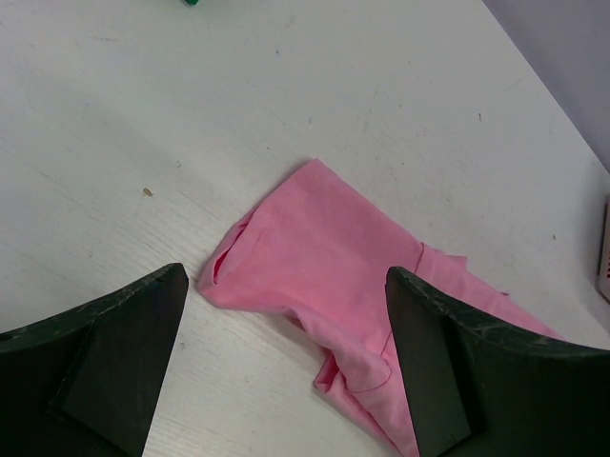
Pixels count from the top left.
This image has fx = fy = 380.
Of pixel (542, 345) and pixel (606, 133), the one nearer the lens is pixel (542, 345).
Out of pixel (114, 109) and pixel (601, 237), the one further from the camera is pixel (601, 237).
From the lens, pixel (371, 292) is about 33.4 centimeters away.
